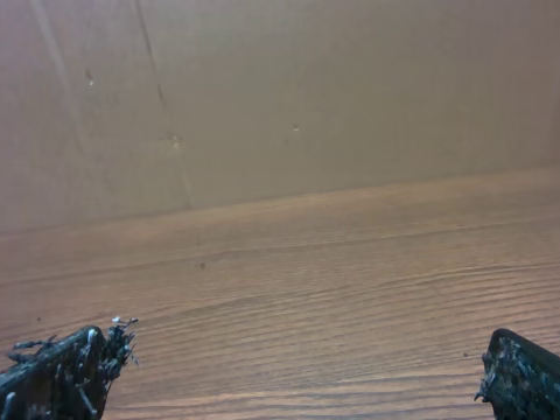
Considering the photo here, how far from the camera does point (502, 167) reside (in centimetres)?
60.8

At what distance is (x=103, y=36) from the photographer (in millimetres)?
541

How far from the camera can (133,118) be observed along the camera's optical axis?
0.590m

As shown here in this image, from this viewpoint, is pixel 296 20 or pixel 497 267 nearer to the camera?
pixel 497 267

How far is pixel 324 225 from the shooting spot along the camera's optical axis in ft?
1.736

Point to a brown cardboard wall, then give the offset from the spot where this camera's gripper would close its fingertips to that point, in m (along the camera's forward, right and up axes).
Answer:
(282, 95), offset (0.473, 0.000, 0.207)

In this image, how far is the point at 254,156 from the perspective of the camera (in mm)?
611

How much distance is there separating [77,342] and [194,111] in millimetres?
537

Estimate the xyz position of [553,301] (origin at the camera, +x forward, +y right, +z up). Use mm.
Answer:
(330, 251, -84)

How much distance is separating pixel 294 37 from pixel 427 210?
12.12 inches

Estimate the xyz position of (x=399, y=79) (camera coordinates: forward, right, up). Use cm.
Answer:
(55.2, 17.9, 19.4)

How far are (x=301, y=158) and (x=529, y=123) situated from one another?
0.367 metres

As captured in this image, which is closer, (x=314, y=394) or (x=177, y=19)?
(x=314, y=394)

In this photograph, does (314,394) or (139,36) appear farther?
(139,36)

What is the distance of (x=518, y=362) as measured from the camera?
7.8 centimetres

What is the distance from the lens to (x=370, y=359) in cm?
30.8

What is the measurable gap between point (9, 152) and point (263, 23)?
44.5 centimetres

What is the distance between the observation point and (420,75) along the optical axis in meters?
0.548
